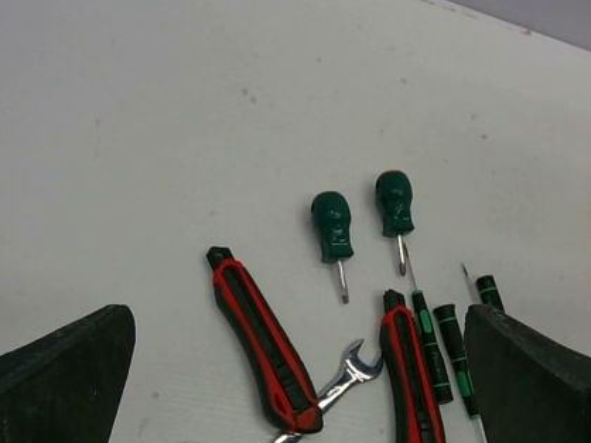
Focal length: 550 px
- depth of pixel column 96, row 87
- Around 482 mm.
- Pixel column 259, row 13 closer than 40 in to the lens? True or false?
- True.
